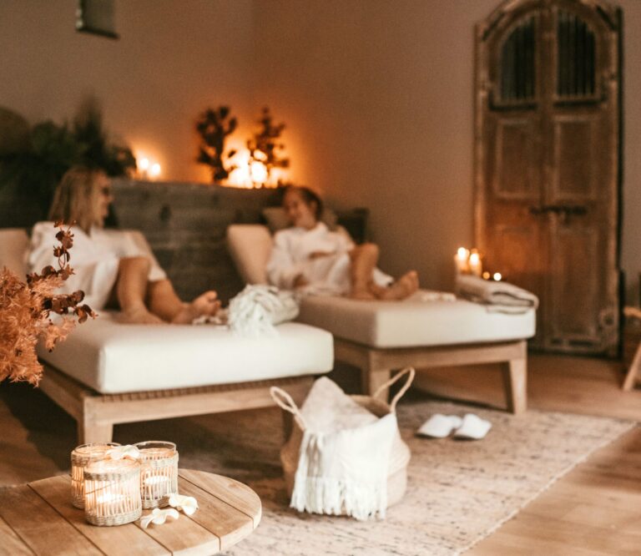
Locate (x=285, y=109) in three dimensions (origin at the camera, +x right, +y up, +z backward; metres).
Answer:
(-0.28, 1.34, -6.64)

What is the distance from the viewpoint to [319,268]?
172 inches

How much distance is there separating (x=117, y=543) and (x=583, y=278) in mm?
4256

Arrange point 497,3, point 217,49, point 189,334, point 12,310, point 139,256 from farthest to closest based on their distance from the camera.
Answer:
point 217,49, point 497,3, point 139,256, point 189,334, point 12,310

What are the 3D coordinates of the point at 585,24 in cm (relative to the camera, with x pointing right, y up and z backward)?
(161, 154, -505)

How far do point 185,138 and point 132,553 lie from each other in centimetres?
536

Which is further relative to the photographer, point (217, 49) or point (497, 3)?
point (217, 49)

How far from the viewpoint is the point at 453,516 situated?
227 centimetres

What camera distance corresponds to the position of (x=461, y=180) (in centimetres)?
567

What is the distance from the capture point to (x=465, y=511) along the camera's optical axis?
2305 mm

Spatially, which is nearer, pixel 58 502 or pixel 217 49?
pixel 58 502

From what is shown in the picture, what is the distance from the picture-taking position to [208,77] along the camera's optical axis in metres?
6.55

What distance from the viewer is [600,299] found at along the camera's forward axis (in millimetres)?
5055

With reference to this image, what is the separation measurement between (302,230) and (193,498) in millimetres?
3122

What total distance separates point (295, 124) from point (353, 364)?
359 cm

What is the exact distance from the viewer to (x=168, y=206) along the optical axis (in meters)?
4.86

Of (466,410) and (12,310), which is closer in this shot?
(12,310)

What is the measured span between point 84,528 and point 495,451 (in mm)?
1821

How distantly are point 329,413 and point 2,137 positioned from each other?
3481 mm

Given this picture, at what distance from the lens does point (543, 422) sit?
3316 mm

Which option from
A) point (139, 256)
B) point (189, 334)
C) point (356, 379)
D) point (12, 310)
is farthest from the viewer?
point (356, 379)

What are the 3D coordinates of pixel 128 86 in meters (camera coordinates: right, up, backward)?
(-1.38, 1.37, -5.96)

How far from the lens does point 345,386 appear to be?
13.2ft
